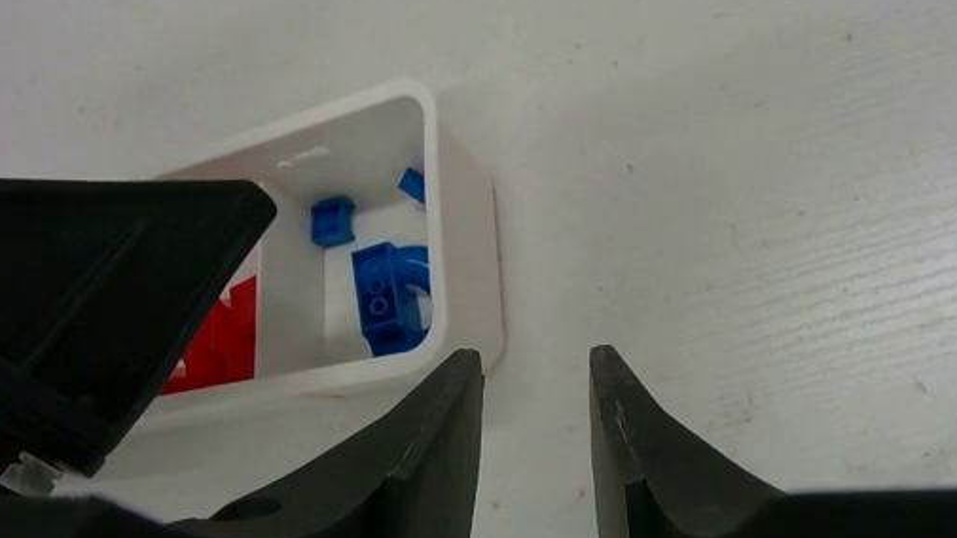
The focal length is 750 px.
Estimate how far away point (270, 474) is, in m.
0.307
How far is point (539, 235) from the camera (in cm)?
28.5
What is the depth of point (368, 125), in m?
0.261
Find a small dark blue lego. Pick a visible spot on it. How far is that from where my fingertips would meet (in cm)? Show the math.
Where the fingertips would meet: at (534, 363), depth ≈ 14.9 cm
Small dark blue lego: at (332, 215), depth ≈ 31.2 cm
Ahead = object depth − fingertip depth = 31.2 − 14.9 = 16.3 cm
Right of the fingertips ≈ -9.0 cm
Down from the fingertips ≈ -4.1 cm
Total distance = √(ahead² + right² + down²) = √(16.3² + (-9.0)² + (-4.1)²) = 19.1 cm
